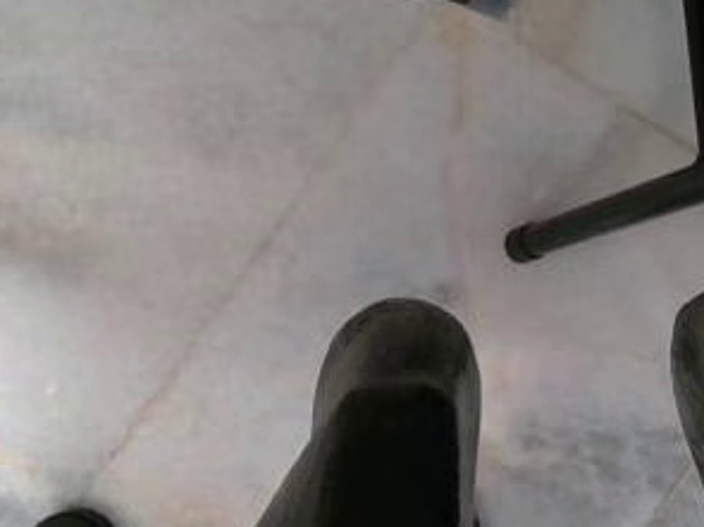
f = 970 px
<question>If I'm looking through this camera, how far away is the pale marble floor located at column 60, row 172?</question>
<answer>69 centimetres.</answer>
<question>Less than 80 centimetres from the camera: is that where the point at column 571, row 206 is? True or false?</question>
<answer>True.</answer>
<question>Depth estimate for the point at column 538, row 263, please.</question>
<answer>63 centimetres.</answer>
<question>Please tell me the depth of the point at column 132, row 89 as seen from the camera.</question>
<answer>69 centimetres.</answer>
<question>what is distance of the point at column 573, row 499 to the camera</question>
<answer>61 centimetres.</answer>
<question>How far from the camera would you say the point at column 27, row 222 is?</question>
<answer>69 centimetres.</answer>
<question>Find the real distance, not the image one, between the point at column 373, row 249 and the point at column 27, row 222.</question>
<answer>24 centimetres.</answer>
